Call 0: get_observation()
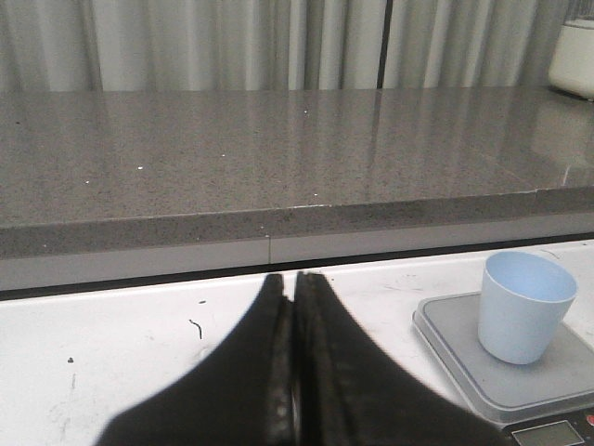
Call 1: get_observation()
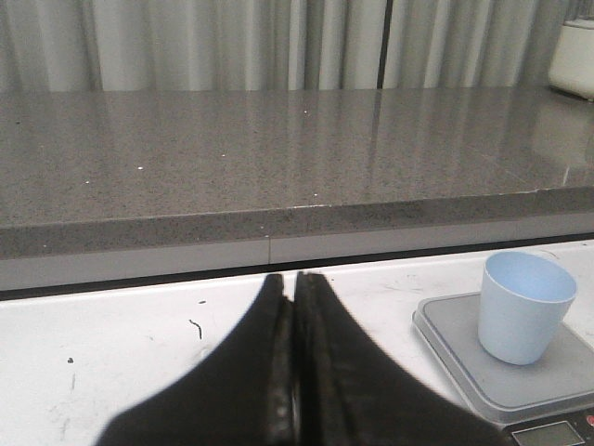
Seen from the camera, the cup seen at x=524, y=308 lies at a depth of thirty-eight centimetres.
